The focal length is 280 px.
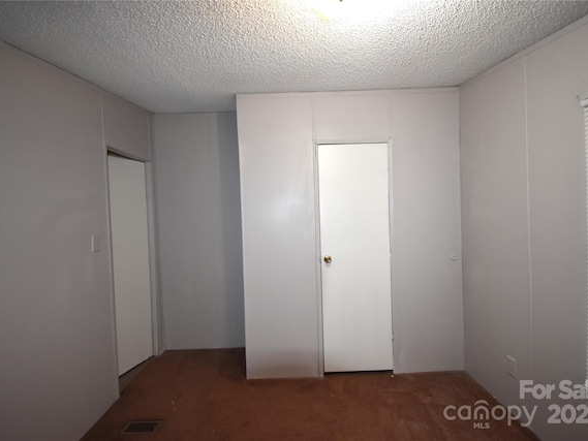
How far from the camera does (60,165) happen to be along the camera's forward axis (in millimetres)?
1885

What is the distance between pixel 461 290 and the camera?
8.38ft

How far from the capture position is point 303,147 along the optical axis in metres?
2.54

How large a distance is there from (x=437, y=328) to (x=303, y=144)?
207 centimetres

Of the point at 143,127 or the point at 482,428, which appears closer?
the point at 482,428

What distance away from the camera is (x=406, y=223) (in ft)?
8.35

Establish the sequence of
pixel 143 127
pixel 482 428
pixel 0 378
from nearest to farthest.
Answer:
1. pixel 0 378
2. pixel 482 428
3. pixel 143 127

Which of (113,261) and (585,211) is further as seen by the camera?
(113,261)

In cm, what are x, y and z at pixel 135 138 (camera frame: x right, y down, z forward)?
(-154, -80, 277)

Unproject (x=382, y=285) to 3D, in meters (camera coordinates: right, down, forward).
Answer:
(0.81, 0.59, 2.56)

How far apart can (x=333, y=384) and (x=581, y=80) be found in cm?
266

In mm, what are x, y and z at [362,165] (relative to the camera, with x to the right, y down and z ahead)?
(616, -493, 2539)

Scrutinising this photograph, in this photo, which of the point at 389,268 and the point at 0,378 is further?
the point at 389,268

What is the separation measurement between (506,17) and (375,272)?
6.32ft

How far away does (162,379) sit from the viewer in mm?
2609

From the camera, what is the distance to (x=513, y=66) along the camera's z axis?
1934mm

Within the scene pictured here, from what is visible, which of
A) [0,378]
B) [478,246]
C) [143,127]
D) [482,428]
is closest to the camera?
[0,378]

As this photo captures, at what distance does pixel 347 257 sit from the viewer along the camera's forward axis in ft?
8.40

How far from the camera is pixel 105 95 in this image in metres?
2.36

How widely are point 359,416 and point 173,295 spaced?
2195 mm

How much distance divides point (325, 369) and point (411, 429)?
836 millimetres

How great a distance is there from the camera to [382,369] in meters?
2.57

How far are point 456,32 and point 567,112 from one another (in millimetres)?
775
